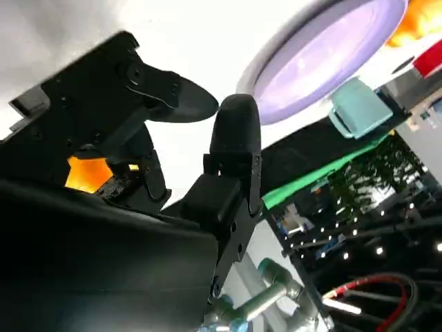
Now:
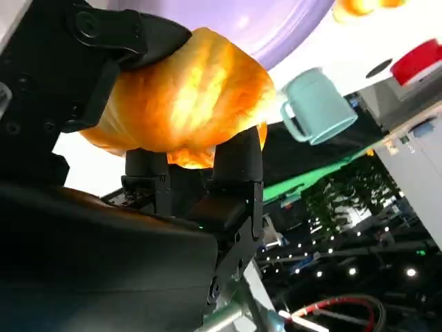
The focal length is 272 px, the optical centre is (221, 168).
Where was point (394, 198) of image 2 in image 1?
[416, 173]
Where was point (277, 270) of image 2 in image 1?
[302, 256]
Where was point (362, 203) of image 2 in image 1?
[384, 181]
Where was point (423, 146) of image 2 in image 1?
out of view
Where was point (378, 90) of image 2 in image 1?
hidden
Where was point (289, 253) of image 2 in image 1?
[312, 238]
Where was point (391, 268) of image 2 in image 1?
[419, 244]
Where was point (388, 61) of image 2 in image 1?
[411, 58]
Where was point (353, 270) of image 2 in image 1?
[380, 250]
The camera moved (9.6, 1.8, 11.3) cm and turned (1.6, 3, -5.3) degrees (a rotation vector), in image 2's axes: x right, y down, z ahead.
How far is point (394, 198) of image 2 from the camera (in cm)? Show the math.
In image 1: (416, 173)
Lens distortion: small
With the camera's turn undone = (416, 173) rotated by (-1.6, -3, 5.3) degrees = (394, 197)
Disparity in y = 197 - 198 = -1 px, too small to triangulate
Estimated depth ≈ 402.1 cm
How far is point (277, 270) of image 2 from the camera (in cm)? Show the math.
In image 1: (302, 256)
Lens distortion: small
With the camera's turn undone = (302, 256) rotated by (-1.6, -3, 5.3) degrees = (279, 270)
Disparity in x = 279 - 277 = 2 px, too small to triangulate
Estimated depth ≈ 458.6 cm
